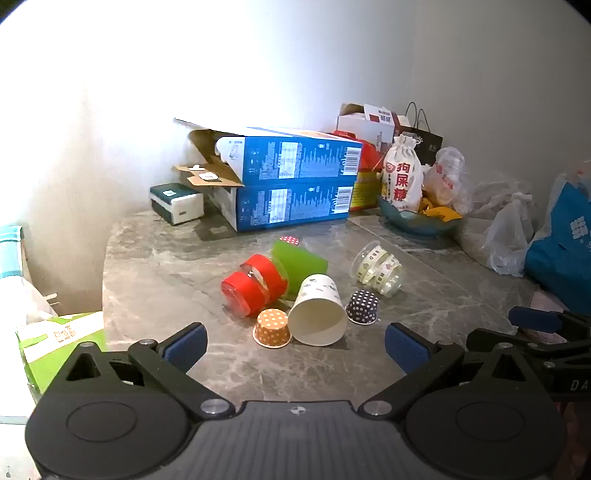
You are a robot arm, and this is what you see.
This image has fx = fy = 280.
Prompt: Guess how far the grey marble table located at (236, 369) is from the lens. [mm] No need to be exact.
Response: 287 millimetres

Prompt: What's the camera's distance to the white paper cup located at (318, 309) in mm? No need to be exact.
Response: 308 millimetres

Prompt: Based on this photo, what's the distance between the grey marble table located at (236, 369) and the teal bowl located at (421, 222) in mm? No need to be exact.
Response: 525 millimetres

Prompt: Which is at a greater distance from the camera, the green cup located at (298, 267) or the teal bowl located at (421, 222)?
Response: the teal bowl

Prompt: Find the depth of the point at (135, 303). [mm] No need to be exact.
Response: 354 millimetres

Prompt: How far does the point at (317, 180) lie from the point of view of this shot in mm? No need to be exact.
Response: 605 millimetres

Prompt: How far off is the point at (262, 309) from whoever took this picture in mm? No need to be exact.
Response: 378 millimetres

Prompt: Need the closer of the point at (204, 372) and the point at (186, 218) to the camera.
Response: the point at (204, 372)

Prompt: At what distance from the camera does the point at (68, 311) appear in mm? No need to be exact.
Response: 617 millimetres

